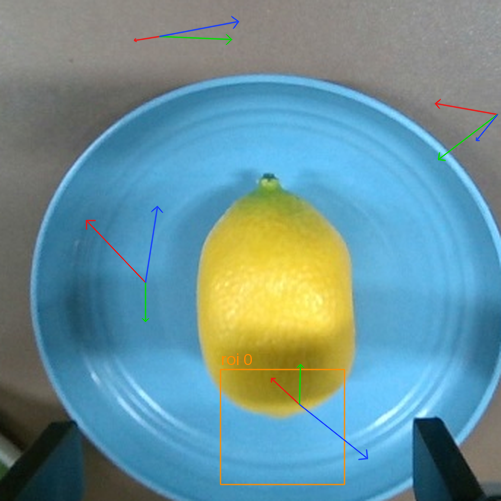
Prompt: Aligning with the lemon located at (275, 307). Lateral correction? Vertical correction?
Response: 0.8 centimeters to the right, 2.7 centimeters up.

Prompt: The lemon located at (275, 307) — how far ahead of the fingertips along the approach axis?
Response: ~3.1 centimeters.

